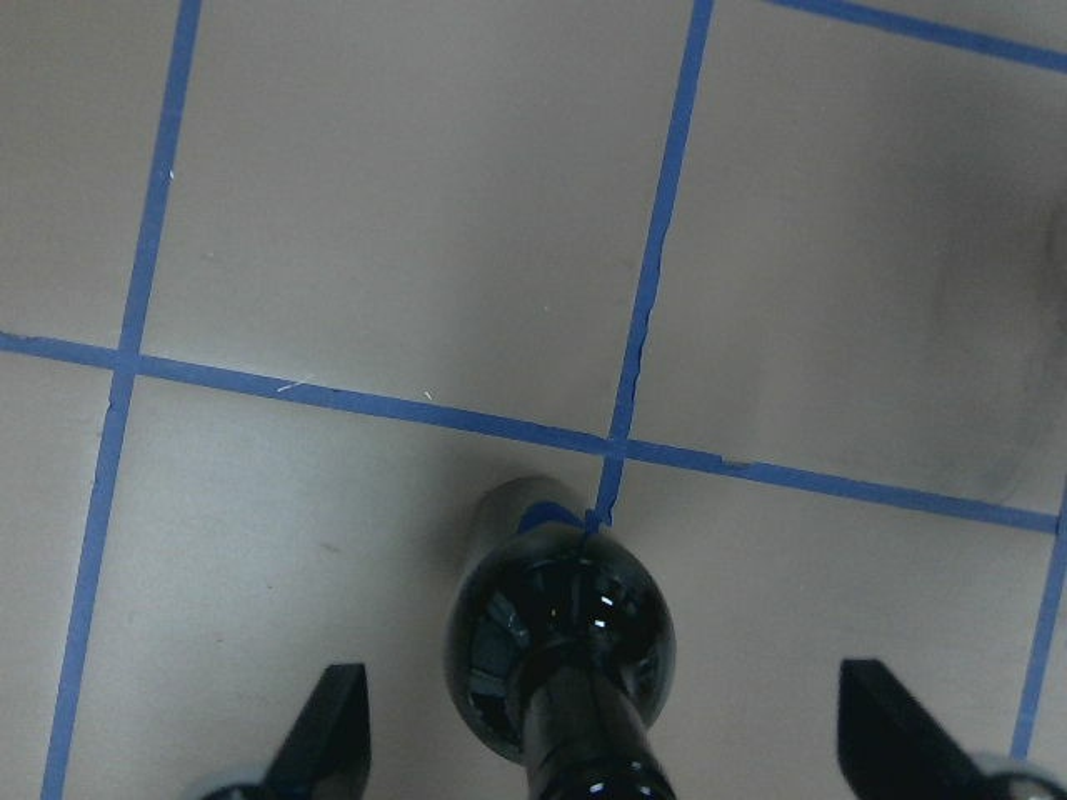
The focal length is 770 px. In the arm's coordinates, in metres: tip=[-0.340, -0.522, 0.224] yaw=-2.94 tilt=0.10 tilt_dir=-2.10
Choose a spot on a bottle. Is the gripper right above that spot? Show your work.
Bottle: pixel (561, 632)
Going straight down, the gripper lands at: (567, 598)
Gap right in the picture ~ -0.003 m
Gap up in the picture ~ -0.009 m
Picture right, in the arm's axes = (cos(yaw), sin(yaw)) = (cos(-2.94), sin(-2.94)) = (-0.980, -0.200)
Picture up, in the arm's axes = (-sin(yaw), cos(yaw)) = (0.200, -0.980)
Move = gap right * picture right + gap up * picture up = -0.003 * (-0.980, -0.200) + (-0.009) * (0.200, -0.980) = (0.001, 0.009) m
New position = tip + move = (-0.340, -0.522) + (0.001, 0.009) = (-0.339, -0.513) m
Distance to move = sqrt(0.001**2 + 0.009**2) = 0.009 m
Lined up (within 0.02 m)? 0.009 < 0.02, so yes
